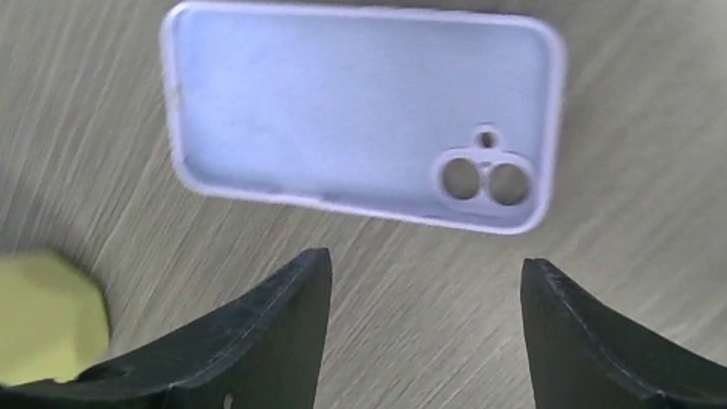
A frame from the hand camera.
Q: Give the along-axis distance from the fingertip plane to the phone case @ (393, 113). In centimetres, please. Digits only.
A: 8.9
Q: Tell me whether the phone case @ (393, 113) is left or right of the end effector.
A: left
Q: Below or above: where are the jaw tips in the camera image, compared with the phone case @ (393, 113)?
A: below
